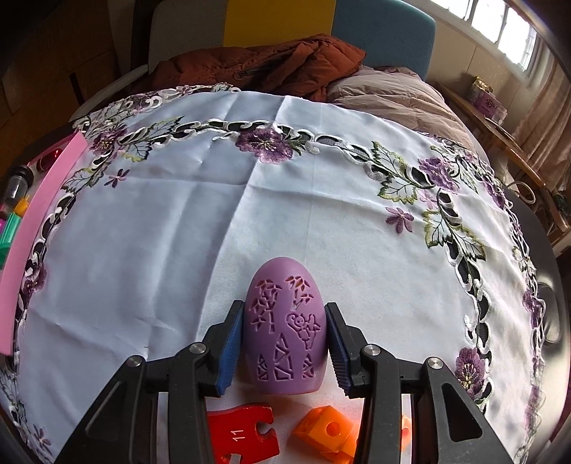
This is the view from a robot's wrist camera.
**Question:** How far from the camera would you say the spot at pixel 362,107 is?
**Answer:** 340 millimeters.

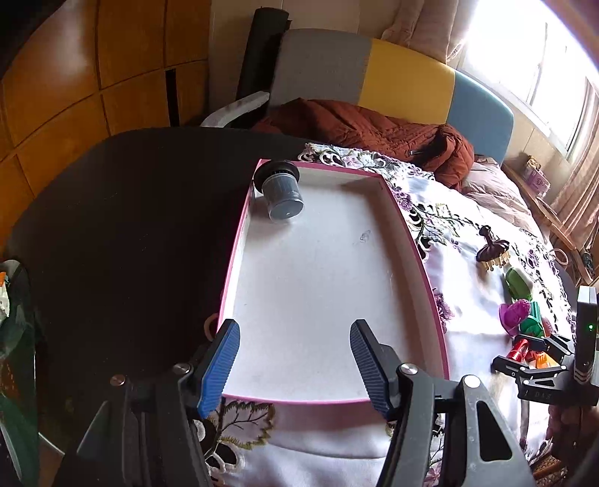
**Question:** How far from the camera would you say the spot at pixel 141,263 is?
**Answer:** 218 millimeters.

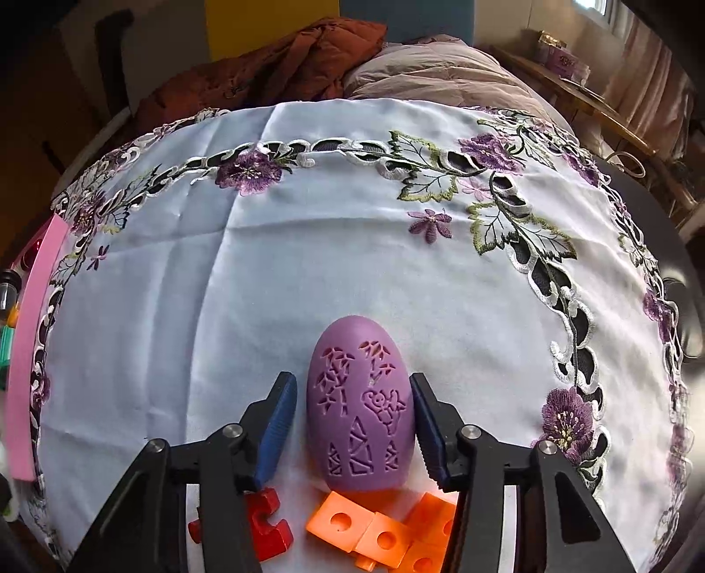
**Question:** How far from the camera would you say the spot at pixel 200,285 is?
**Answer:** 141 millimeters.

